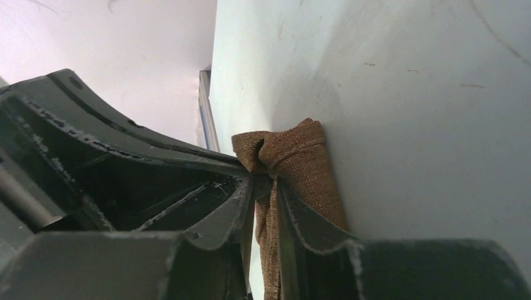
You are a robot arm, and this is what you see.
> Tell me how far the end effector's fingertips are from the cloth at (x=286, y=154). Tell me briefly.
Around 3.2 cm to the cloth at (x=286, y=154).
